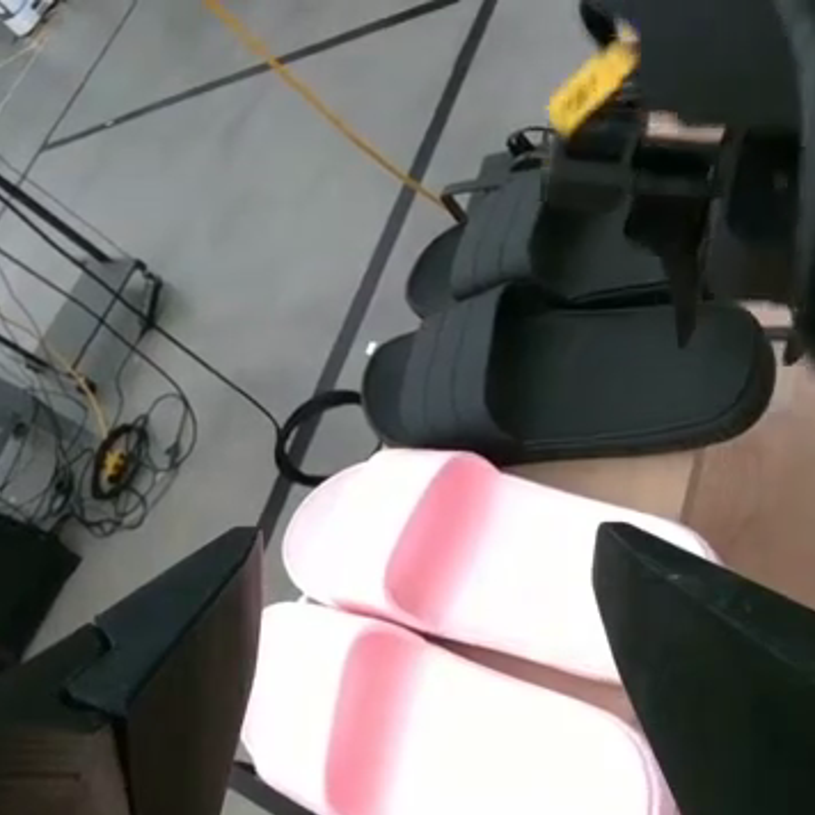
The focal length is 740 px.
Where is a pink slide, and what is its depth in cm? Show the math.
Pixel: (436, 546)
Opposite edges: (471, 642), (518, 479)
Apparent span = √((518 - 471)² + (642 - 479)²) = 170 px
Actual span ≈ 8.6 cm
Distance = focal length × actual span / apparent span = 740 × 8.6 / 170 = 37.4 cm
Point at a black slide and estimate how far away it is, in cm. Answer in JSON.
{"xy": [523, 381], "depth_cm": 41.7}
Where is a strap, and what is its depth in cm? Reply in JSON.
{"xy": [493, 252], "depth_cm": 45.0}
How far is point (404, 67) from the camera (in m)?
2.64
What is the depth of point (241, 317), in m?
2.53
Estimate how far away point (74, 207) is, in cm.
393.1
